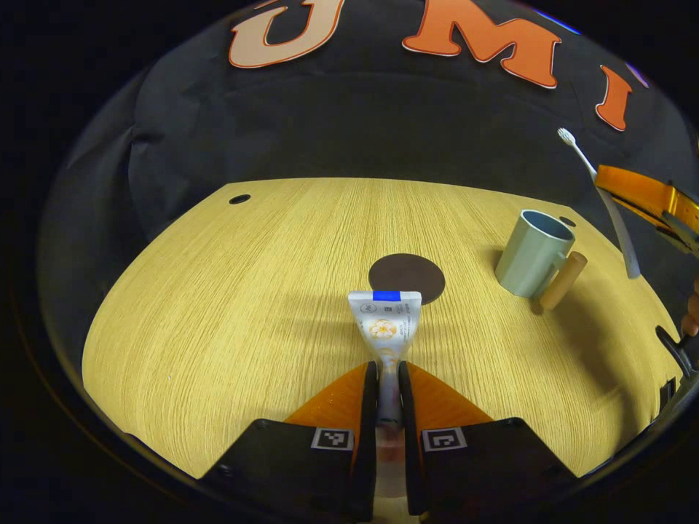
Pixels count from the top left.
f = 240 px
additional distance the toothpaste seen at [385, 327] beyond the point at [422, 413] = 5.9 cm
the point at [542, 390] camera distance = 12.6 cm
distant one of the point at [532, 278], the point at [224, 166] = The point at [224, 166]
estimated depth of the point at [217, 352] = 19.2 cm
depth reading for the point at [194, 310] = 23.9 cm
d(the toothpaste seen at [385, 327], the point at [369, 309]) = 1.6 cm
